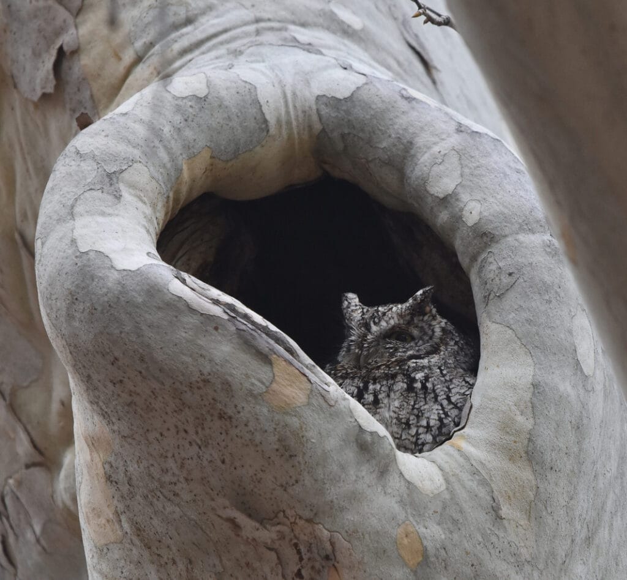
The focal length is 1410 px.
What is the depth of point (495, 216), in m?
0.92
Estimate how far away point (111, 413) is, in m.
0.80
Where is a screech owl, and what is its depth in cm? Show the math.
Location: (406, 369)
Edges: (354, 293), (450, 435)
Span in the image = √((450 − 354)² + (435 − 293)²) = 171 px
Actual span ≈ 12.5 cm
Depth = focal length × actual span ÷ span in the image = 1410 × 12.5 ÷ 171 = 103.1 cm
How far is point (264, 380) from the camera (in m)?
0.78
